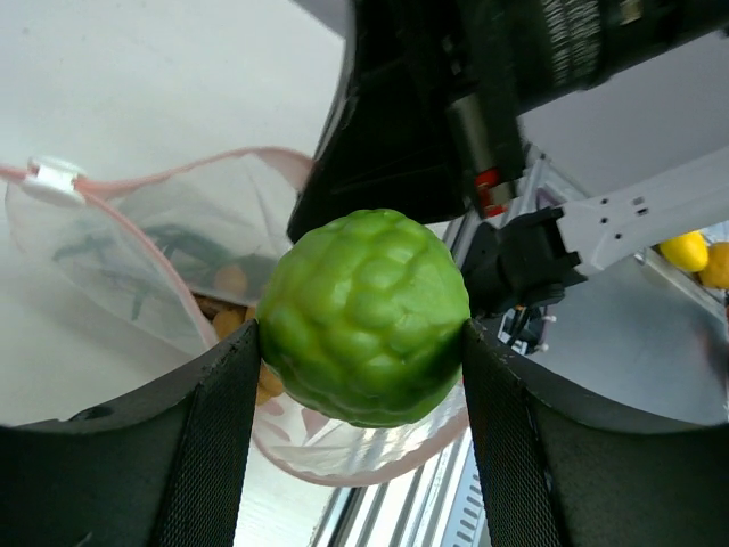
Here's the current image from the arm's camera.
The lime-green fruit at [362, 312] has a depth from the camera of 12.1 cm.
